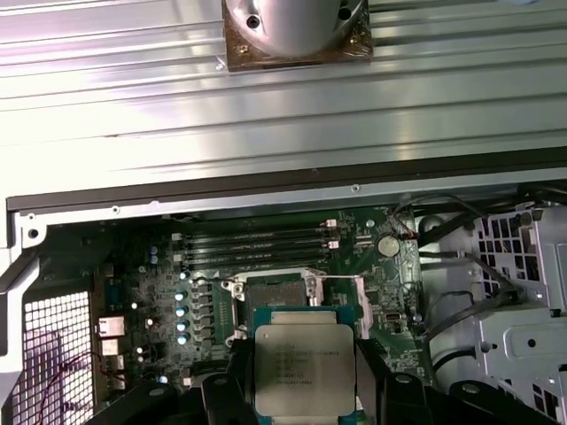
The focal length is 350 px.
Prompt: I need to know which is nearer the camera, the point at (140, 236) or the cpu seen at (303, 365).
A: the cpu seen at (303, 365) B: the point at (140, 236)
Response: A: the cpu seen at (303, 365)

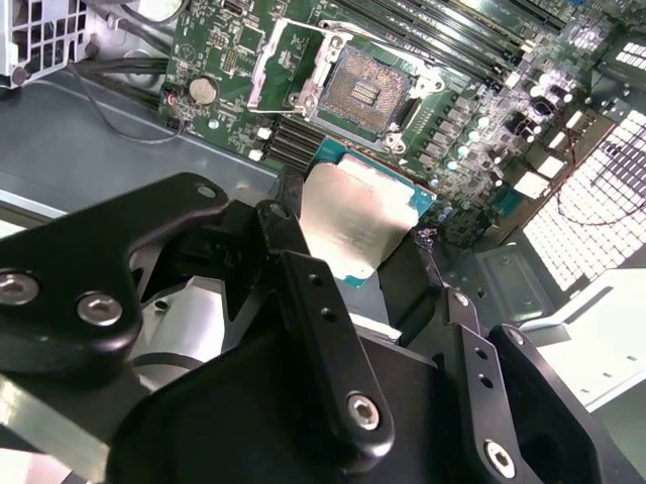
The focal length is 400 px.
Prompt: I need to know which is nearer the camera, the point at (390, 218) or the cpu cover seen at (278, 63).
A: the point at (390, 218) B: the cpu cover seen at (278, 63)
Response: A: the point at (390, 218)

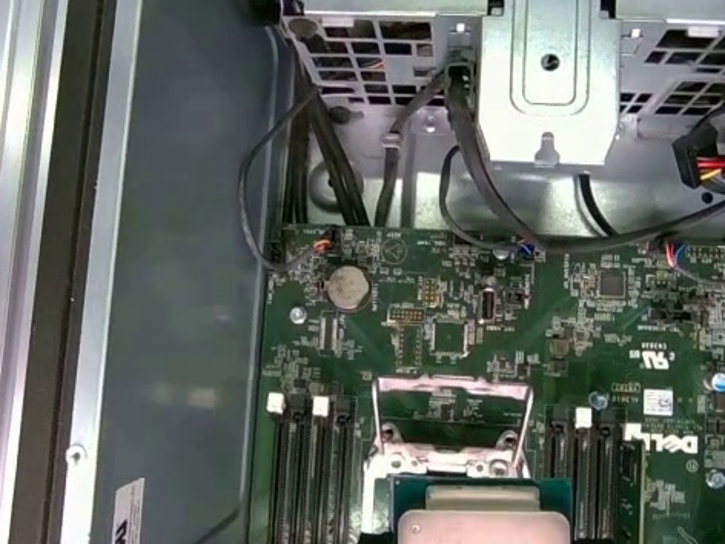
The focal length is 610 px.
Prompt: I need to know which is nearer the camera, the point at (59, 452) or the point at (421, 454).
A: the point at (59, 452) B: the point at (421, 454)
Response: A: the point at (59, 452)

